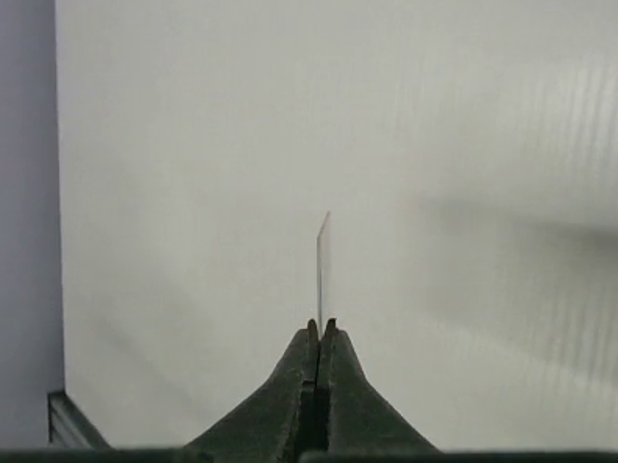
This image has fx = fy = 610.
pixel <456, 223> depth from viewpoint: 10.4in.
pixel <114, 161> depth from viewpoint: 21.7in.
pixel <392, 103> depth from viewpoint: 11.3in.
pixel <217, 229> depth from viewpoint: 16.7in.
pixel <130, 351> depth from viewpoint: 22.2in.
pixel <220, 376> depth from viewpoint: 17.2in.
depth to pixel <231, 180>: 15.9in.
